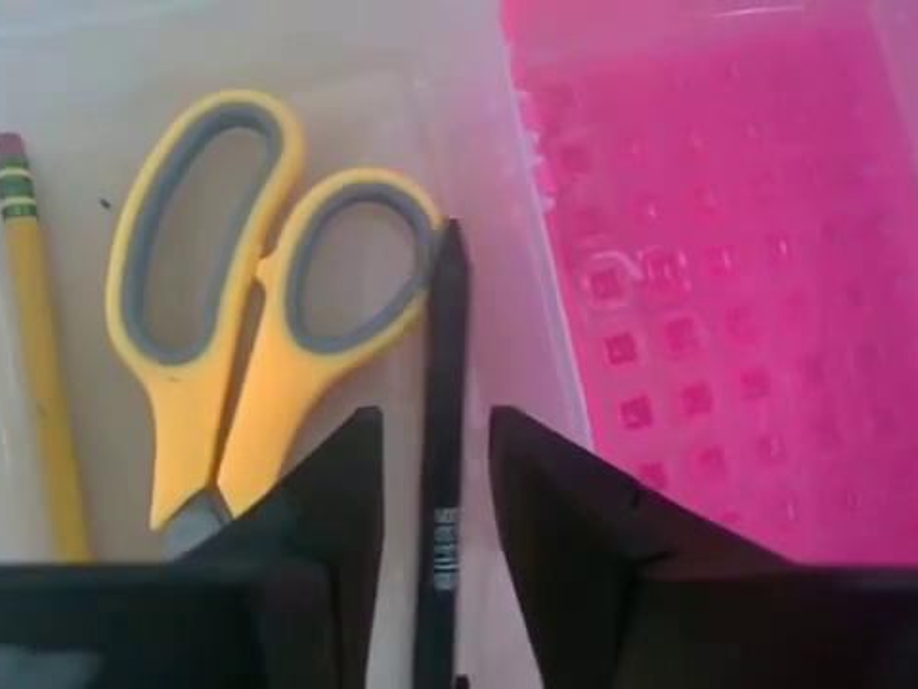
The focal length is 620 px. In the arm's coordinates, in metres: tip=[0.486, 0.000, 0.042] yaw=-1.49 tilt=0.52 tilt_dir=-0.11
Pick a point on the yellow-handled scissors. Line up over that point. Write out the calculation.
Yellow-handled scissors: at (303, 360)
Where the gripper would land: (396, 445)
Offset right in the picture ≈ -0.023 m
Offset up in the picture ≈ 0.019 m
Picture right, in the arm's axes = (cos(yaw), sin(yaw)) = (cos(-1.49), sin(-1.49)) = (0.081, -0.997)
Picture up, in the arm's axes = (-sin(yaw), cos(yaw)) = (0.997, 0.081)
Move = offset right × picture right + offset up × picture up = -0.023 × (0.081, -0.997) + 0.019 × (0.997, 0.081) = (0.017, 0.024) m
New position = tip + move = (0.486, 0.000) + (0.017, 0.024) = (0.503, 0.024) m
Length of the move = √(0.017² + 0.024²) = 0.029 m
Lined up already (within 0.02 m)? 0.029 ≥ 0.02, so no
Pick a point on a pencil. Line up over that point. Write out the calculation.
Pencil: at (14, 178)
Where the gripper would land: (396, 445)
Offset right in the picture ≈ -0.089 m
Offset up in the picture ≈ 0.060 m
Picture right, in the arm's axes = (cos(yaw), sin(yaw)) = (cos(-1.49), sin(-1.49)) = (0.081, -0.997)
Picture up, in the arm's axes = (-sin(yaw), cos(yaw)) = (0.997, 0.081)
Move = offset right × picture right + offset up × picture up = -0.089 × (0.081, -0.997) + 0.060 × (0.997, 0.081) = (0.053, 0.094) m
New position = tip + move = (0.486, 0.000) + (0.053, 0.094) = (0.539, 0.094) m
Length of the move = √(0.053² + 0.094²) = 0.108 m
Lined up already (within 0.02 m)? 0.108 ≥ 0.02, so no
